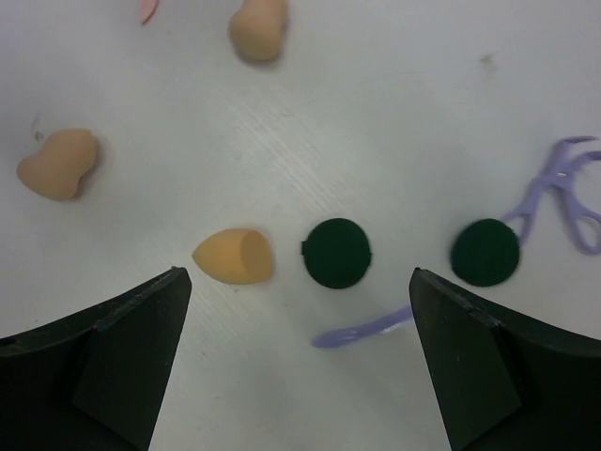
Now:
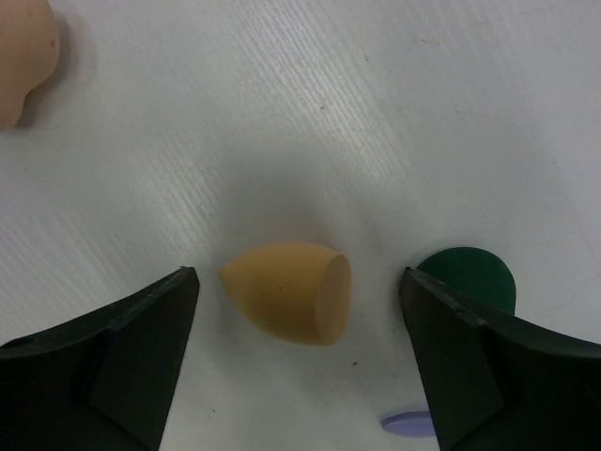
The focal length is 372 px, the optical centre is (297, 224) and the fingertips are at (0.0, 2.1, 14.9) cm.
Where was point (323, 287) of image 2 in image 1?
[243, 253]
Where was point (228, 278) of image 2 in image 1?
[198, 256]
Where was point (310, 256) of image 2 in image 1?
[235, 236]
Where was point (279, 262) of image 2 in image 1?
[221, 241]
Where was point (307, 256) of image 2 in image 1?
[233, 236]
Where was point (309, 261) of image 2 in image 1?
[234, 238]
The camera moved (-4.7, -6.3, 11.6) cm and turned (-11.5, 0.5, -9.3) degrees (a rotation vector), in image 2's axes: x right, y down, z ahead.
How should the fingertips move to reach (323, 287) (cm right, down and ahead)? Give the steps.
Match in image 1: (243, 253)
Lens distortion: small
Corrected for the turn = (243, 253) rotated by (11.5, -0.5, 9.3) degrees = (241, 169)
Parallax in y = 169 - 287 = -118 px
Pixels from centre = 169 - 224 = -55 px
Depth = (focal length * move down - pixels from centre * move ahead) / parallax = (372 * (-6.3) - (-55) * 11.6) / (-118) = (-2343.6 - (-638)) / (-118) = -1705.6 / (-118) = 14.5 cm
Right of the camera = (x - centre x) * depth / focal length = (323 - 297) * 14.5 / 372 = 1.0 cm
Down from the camera = (y - centre y) * depth / focal length = (287 - 224) * 14.5 / 372 = 2.5 cm
Offset = (right, down, depth) - fingertips = (1.0, 2.5, 14.5) - (0.0, 2.1, 14.9) = (1.0, 0.4, -0.4) cm
Is that point where the fingertips would close? yes
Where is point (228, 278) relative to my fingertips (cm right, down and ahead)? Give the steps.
Match in image 1: (198, 256)
Lens distortion: small
Corrected for the turn = (198, 256) rotated by (11.5, -0.5, 9.3) degrees = (196, 164)
Parallax in y = 164 - 278 = -114 px
Pixels from centre = 164 - 224 = -60 px
Depth = (focal length * move down - pixels from centre * move ahead) / parallax = (372 * (-6.3) - (-60) * 11.6) / (-114) = (-2343.6 - (-696)) / (-114) = -1647.6 / (-114) = 14.5 cm
Right of the camera = (x - centre x) * depth / focal length = (228 - 297) * 14.5 / 372 = -2.7 cm
Down from the camera = (y - centre y) * depth / focal length = (278 - 224) * 14.5 / 372 = 2.1 cm
Offset = (right, down, depth) - fingertips = (-2.7, 2.1, 14.5) - (0.0, 2.1, 14.9) = (-2.7, 0.0, -0.4) cm
Is that point where the fingertips would close? maybe
